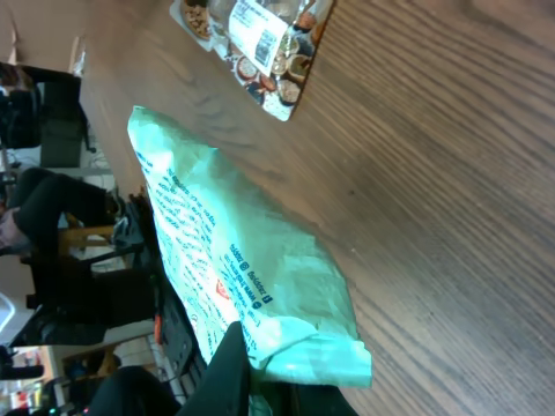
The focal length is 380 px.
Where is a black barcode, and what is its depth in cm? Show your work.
Position in the image: (267, 41)
Opposite edges: (259, 63), (270, 33)
Apparent size = sqrt((270 - 259)^2 + (63 - 33)^2) = 32 px
Real size ≈ 2.2 cm
Distance = focal length * real size / apparent size = 380 * 2.2 / 32 = 26.1 cm
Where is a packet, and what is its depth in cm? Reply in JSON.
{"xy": [252, 270], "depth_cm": 9.0}
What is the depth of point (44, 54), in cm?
74.3
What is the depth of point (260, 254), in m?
0.093
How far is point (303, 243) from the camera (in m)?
0.097
